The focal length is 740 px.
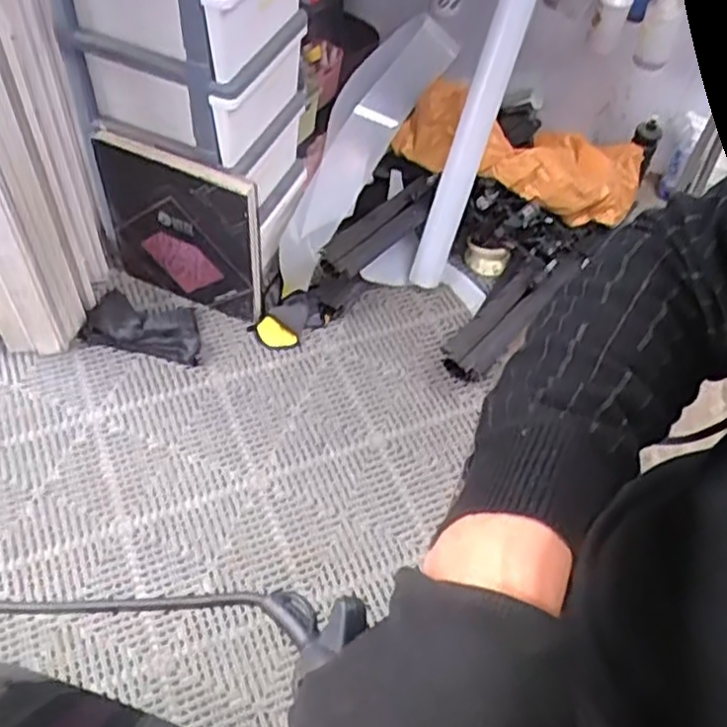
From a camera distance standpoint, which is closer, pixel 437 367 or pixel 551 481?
pixel 551 481

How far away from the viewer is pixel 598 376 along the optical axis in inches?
13.22

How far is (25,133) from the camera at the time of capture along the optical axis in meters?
1.54

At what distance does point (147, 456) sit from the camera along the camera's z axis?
1.61 m

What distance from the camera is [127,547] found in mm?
1489

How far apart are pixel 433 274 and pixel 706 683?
1505 mm

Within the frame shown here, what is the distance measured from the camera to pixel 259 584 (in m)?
1.47

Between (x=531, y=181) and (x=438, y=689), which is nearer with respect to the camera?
(x=438, y=689)

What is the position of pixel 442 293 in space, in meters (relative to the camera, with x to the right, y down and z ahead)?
(0.190, -0.169, 1.792)

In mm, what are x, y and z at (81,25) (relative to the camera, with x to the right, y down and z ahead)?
(-484, -581, 1269)

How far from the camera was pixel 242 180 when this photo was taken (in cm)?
157.4

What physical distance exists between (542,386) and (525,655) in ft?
0.39

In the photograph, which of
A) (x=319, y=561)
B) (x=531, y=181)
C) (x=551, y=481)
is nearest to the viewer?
(x=551, y=481)

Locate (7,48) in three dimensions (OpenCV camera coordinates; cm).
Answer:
(-67.0, -59.2, 139.0)

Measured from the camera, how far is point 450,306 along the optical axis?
179.3 cm

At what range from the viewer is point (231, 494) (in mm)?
1549

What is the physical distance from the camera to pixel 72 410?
1.66 metres

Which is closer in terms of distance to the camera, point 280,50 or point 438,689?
point 438,689

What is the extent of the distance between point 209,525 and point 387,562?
0.37m

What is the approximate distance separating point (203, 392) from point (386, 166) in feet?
2.29

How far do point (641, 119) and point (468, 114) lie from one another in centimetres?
46.8

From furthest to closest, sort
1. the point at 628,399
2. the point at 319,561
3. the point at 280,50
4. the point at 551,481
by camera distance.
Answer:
the point at 319,561 → the point at 280,50 → the point at 628,399 → the point at 551,481

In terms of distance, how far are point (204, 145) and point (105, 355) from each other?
57.9cm
